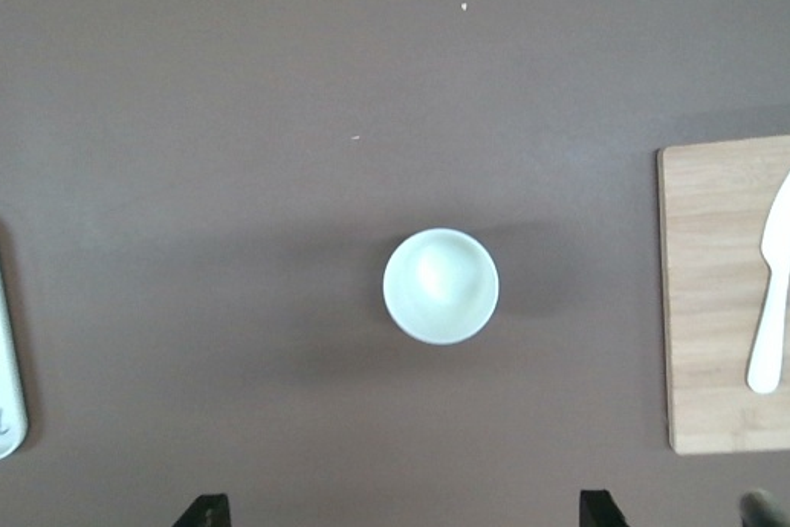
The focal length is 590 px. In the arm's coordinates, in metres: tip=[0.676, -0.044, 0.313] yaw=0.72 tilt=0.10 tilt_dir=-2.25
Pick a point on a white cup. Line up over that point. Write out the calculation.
White cup: pixel (442, 275)
Where the gripper would land: (461, 322)
Offset right in the image ~ -0.017 m
Offset up in the image ~ 0.027 m
Image right, in the arm's axes = (cos(yaw), sin(yaw)) = (cos(0.72), sin(0.72)) = (0.752, 0.659)
Image up, in the arm's axes = (-sin(yaw), cos(yaw)) = (-0.659, 0.752)
Move = offset right * image right + offset up * image up = -0.017 * (0.752, 0.659) + 0.027 * (-0.659, 0.752) = (-0.031, 0.009) m
New position = tip + move = (0.676, -0.044) + (-0.031, 0.009) = (0.645, -0.035) m
Length of the move = sqrt((-0.031)**2 + 0.009**2) = 0.032 m
Already lined up (within 0.02 m)? 0.032 >= 0.02, so no
